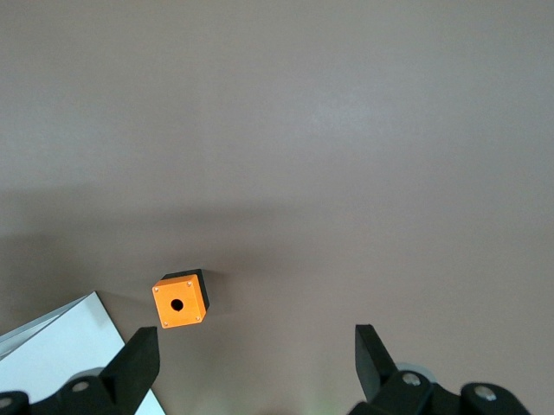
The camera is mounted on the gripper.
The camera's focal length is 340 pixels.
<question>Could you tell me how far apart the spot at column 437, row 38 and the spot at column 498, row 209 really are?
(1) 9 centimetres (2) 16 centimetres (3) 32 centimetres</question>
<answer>3</answer>
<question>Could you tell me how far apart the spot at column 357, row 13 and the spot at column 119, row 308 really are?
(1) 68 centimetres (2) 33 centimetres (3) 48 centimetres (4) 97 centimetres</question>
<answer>1</answer>
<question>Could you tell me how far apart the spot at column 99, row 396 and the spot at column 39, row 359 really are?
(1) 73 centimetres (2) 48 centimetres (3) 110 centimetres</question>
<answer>2</answer>
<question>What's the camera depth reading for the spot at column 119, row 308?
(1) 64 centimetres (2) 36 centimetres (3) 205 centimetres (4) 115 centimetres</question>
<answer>1</answer>
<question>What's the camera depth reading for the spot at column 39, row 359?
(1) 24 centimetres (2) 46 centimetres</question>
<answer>2</answer>
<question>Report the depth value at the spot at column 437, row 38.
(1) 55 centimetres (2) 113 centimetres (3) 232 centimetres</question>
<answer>1</answer>
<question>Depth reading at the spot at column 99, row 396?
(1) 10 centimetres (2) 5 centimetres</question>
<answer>1</answer>
